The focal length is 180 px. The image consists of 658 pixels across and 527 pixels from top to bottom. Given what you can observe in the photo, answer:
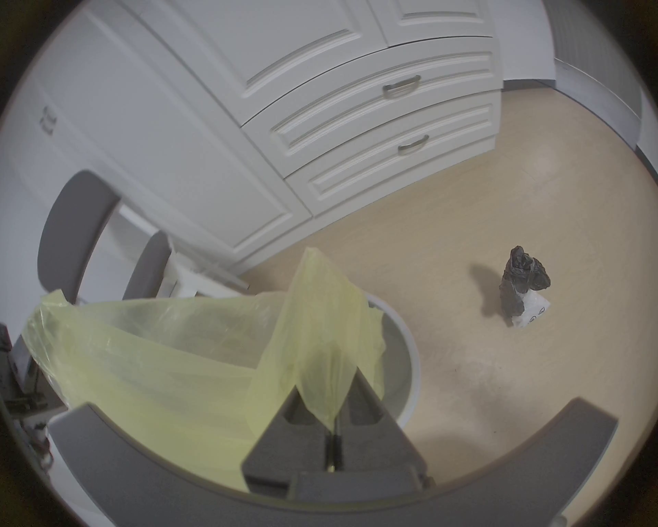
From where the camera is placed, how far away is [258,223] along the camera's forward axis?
0.589m

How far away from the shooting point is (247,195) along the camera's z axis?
49.4 cm

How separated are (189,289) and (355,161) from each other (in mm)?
521

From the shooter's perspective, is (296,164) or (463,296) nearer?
(463,296)

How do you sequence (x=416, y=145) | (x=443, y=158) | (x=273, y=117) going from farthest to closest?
1. (x=443, y=158)
2. (x=416, y=145)
3. (x=273, y=117)

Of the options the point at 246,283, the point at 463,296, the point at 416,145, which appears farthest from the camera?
the point at 246,283

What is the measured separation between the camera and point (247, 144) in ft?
1.222

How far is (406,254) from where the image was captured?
0.489 m

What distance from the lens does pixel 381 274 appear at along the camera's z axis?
1.641 feet

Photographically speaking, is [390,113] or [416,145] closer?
[390,113]

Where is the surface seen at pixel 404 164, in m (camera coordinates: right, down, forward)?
(0.246, -0.324, 0.508)

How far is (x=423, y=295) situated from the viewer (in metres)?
0.418

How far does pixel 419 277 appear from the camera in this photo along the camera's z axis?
445 millimetres

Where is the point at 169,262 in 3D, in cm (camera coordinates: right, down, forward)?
(-24.4, -0.1, 21.7)

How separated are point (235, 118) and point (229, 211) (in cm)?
28.4

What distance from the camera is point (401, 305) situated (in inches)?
17.11

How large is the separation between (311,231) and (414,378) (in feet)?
1.981

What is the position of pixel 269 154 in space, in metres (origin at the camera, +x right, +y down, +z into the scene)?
(-0.155, -0.285, 0.410)

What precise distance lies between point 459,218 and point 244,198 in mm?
655

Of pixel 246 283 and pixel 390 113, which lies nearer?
pixel 390 113

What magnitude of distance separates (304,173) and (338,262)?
0.297 meters

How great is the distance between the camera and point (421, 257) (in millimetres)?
466

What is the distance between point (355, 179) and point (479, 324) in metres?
0.527
